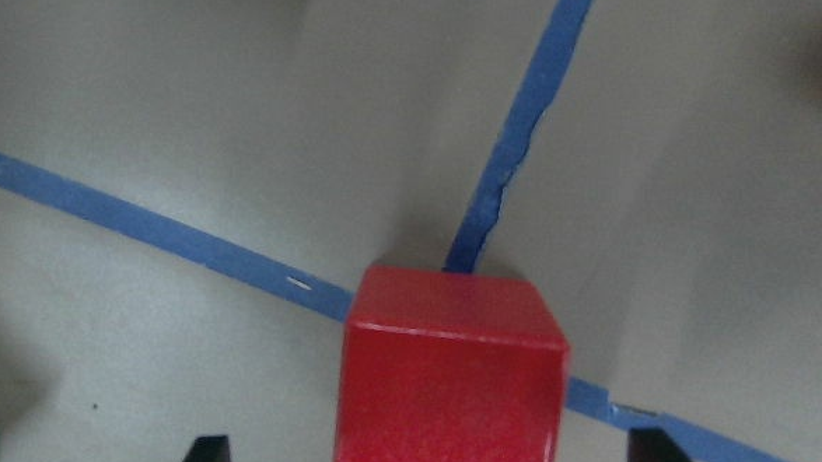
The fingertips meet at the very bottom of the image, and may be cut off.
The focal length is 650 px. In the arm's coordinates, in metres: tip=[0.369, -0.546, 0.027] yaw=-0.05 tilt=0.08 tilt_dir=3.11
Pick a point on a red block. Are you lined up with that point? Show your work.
Red block: pixel (453, 385)
Spot straight below the gripper: (424, 445)
Offset right in the image ≈ 0.007 m
Offset up in the image ≈ 0.021 m
Image right, in the arm's axes = (cos(yaw), sin(yaw)) = (cos(-0.05), sin(-0.05)) = (0.999, -0.050)
Image up, in the arm's axes = (-sin(yaw), cos(yaw)) = (0.050, 0.999)
Move = offset right × image right + offset up × image up = 0.007 × (0.999, -0.050) + 0.021 × (0.050, 0.999) = (0.008, 0.021) m
Target = tip + move = (0.369, -0.546) + (0.008, 0.021) = (0.377, -0.525) m
Length of the move = √(0.008² + 0.021²) = 0.022 m
Lined up (within 0.02 m)? 0.022 ≥ 0.02, so no
